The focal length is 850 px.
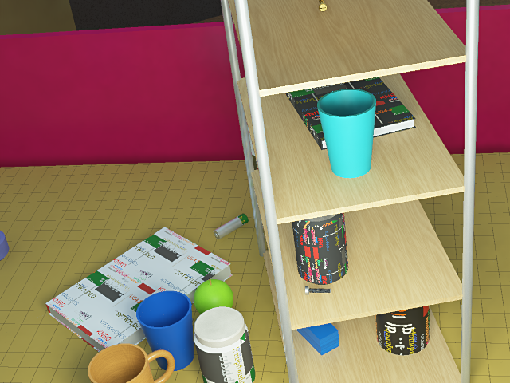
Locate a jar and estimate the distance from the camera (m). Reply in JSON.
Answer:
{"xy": [224, 346], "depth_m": 1.109}

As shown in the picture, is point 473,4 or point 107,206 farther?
point 107,206

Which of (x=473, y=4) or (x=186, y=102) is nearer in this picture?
(x=473, y=4)

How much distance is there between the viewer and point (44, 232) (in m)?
1.55

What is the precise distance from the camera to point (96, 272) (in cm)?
139.2

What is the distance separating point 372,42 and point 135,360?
0.55m

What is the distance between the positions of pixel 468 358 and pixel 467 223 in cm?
21.4

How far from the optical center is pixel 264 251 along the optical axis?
1.41 metres

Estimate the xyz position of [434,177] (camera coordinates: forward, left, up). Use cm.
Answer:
(96.5, -20.4, 1.6)

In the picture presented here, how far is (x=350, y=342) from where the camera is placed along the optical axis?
3.974 ft

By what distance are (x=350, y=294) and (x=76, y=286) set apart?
512 mm

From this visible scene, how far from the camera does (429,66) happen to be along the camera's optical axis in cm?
85.8

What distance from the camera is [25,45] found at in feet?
5.57

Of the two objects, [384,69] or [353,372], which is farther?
[353,372]

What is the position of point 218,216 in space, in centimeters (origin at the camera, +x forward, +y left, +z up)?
(152.3, 6.5, -4.5)

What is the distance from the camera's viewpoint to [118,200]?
160.8 cm

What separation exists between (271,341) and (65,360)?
308mm

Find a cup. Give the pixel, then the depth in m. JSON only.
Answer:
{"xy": [172, 335], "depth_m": 1.169}

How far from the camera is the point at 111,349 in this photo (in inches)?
45.45
